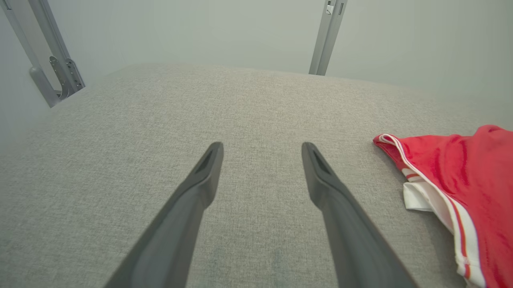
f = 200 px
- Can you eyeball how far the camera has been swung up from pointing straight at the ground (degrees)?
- ~45°
